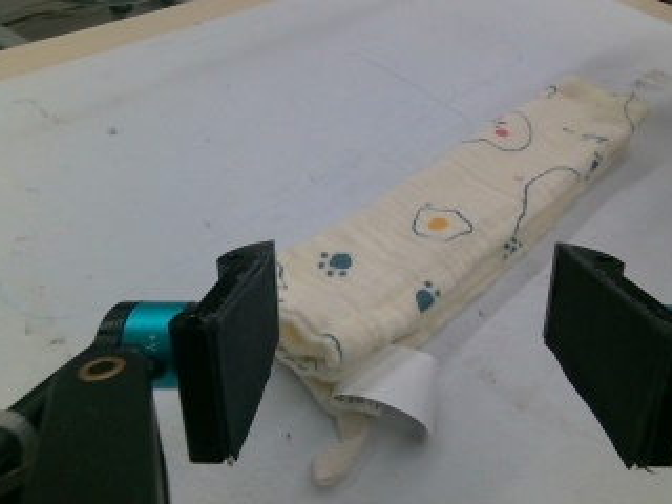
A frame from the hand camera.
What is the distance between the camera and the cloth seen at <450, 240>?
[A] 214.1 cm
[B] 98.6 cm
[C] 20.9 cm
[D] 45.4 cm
C
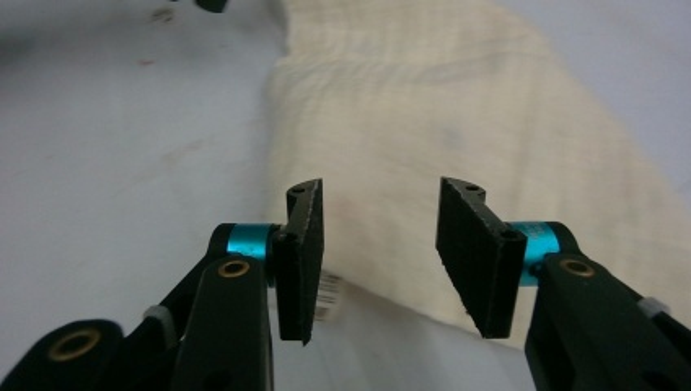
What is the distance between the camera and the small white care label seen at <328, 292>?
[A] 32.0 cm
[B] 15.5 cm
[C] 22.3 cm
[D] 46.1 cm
B
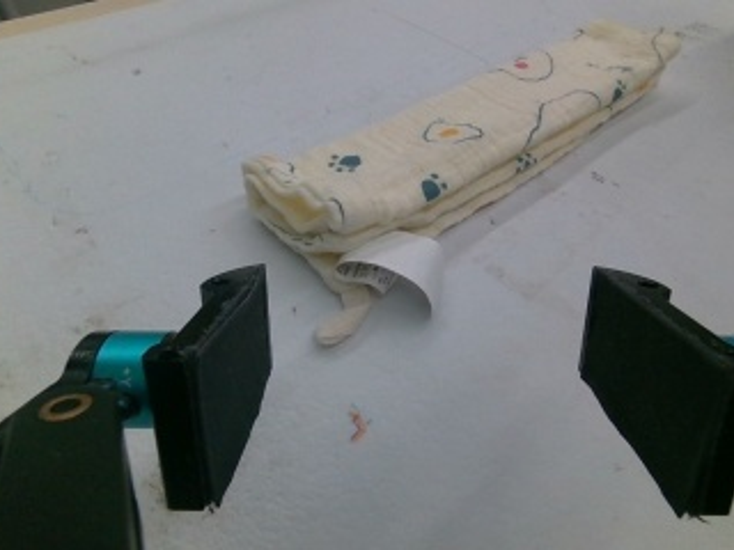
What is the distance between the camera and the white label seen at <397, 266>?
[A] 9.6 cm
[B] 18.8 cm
B
